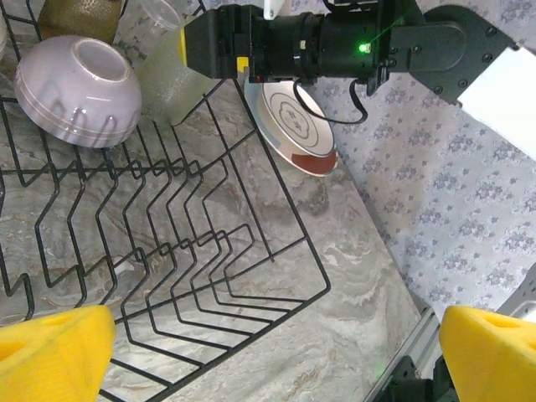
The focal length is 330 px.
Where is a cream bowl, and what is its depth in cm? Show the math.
Position in the image: (77, 87)
Edges: (69, 142), (87, 38)
Span in pixels = sqrt((87 - 69)^2 + (142 - 38)^2) = 106 px
Real span: about 9.9 cm
Depth = focal length * real span / span in pixels = 330 * 9.9 / 106 = 30.8 cm
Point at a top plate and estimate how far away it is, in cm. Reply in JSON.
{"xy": [311, 134], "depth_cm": 68.9}
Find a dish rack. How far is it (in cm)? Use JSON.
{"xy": [173, 228], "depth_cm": 38.9}
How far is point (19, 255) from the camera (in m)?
0.273
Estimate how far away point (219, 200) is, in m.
0.460
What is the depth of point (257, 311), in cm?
42.0
